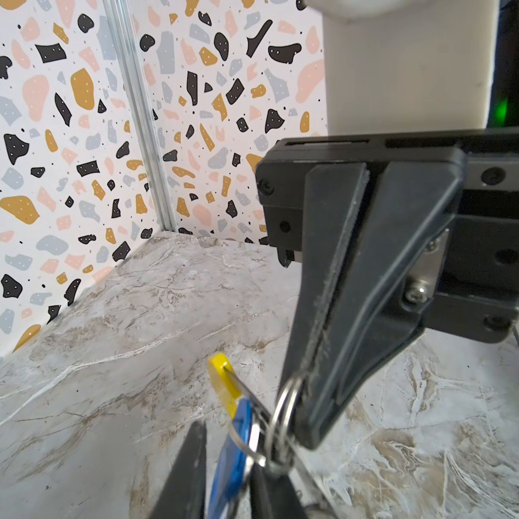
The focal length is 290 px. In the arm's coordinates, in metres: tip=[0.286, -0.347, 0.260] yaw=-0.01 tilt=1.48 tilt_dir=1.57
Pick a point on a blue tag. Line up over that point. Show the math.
Blue tag: pixel (233, 451)
Spot straight below the gripper: (222, 442)
Offset right in the image ≈ 0.004 m
Offset up in the image ≈ -0.008 m
Image right, in the arm's axes = (cos(yaw), sin(yaw)) = (cos(-0.01), sin(-0.01)) = (1.000, -0.010)
Image up, in the arm's axes = (-sin(yaw), cos(yaw)) = (0.010, 1.000)
Move = offset right × image right + offset up × image up = 0.004 × (1.000, -0.010) + (-0.008) × (0.010, 1.000) = (0.004, -0.008) m
Goal = tip + move = (0.286, -0.347) + (0.004, -0.008) = (0.290, -0.355) m
Distance to move = √(0.004² + (-0.008)²) = 0.009 m
Lined up to begin with (within 0.02 m)? 0.009 < 0.02, so yes
